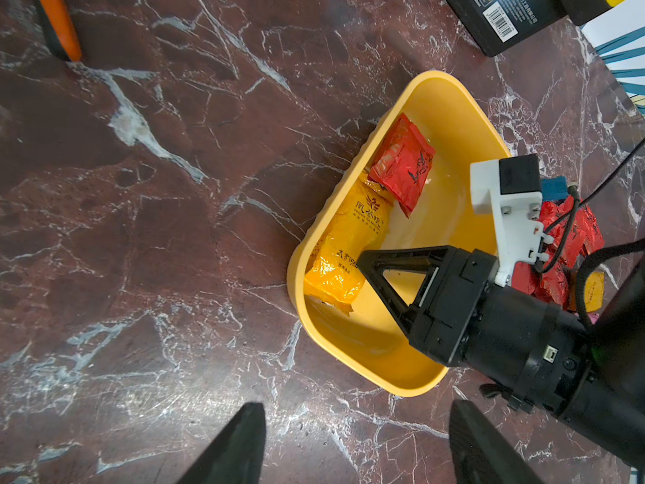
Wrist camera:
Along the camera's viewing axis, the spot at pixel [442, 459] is 332 mm out.
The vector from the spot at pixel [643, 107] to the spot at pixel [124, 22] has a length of 896 mm.
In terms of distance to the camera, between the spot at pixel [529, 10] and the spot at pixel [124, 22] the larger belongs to the spot at pixel [529, 10].
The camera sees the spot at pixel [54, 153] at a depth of 213 mm.
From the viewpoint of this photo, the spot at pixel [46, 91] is 211 mm away.
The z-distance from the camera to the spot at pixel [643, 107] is 572 mm.
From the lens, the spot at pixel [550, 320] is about 160 mm away.
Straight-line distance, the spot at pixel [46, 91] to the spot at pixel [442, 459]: 459 mm.
